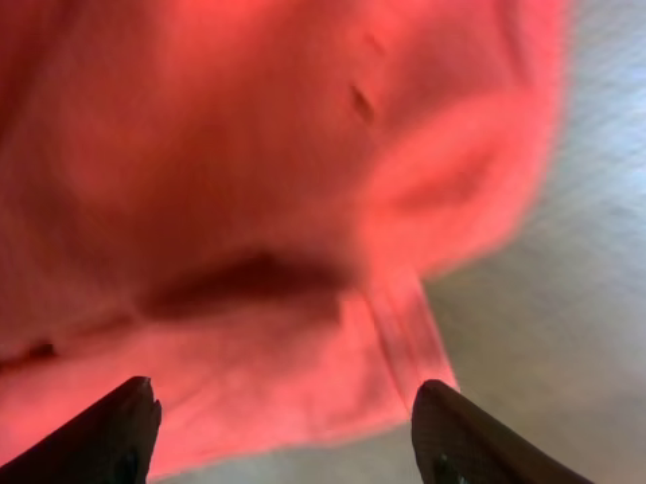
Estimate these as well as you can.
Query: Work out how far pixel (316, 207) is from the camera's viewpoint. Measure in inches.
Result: 4.3
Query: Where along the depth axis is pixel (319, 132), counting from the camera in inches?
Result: 4.1
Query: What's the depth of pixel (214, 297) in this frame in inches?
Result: 5.0
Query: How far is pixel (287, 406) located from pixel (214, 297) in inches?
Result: 1.9
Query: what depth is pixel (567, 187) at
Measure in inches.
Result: 4.2
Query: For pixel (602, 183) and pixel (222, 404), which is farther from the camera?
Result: pixel (222, 404)
